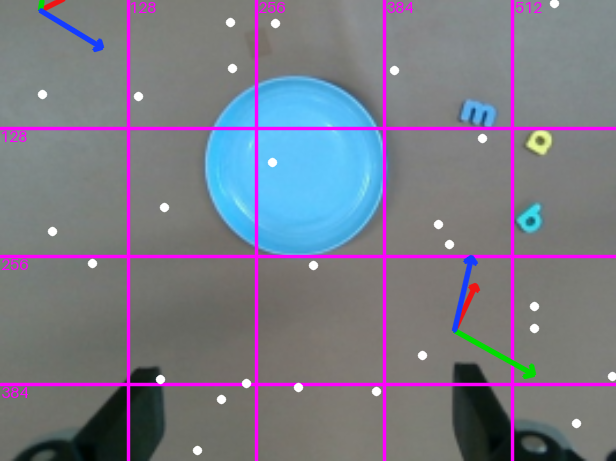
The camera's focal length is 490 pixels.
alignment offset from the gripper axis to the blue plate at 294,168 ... 43 mm to the left and 52 mm up.
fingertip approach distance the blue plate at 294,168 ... 400 mm.
